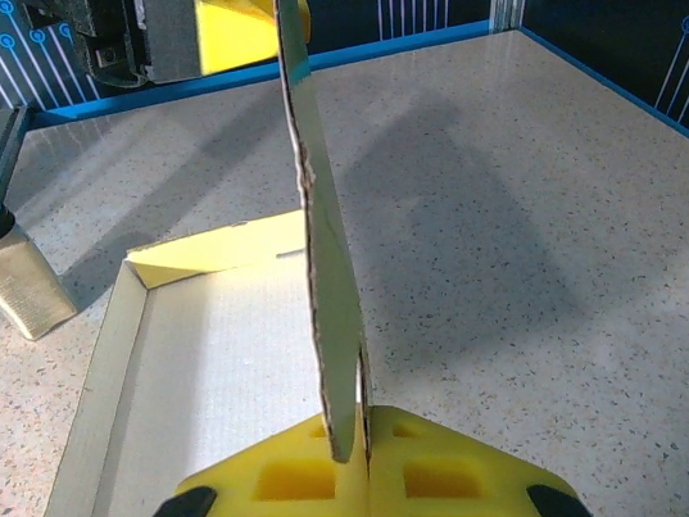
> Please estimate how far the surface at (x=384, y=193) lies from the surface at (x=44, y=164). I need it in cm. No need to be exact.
40cm.
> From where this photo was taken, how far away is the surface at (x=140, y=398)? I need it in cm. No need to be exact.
28cm.
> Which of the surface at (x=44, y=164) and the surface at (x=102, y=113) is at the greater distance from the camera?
The surface at (x=102, y=113).
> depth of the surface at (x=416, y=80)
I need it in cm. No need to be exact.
65cm.
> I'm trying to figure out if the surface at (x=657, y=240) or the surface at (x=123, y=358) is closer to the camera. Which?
The surface at (x=123, y=358).
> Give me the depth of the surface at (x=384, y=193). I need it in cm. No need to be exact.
49cm.
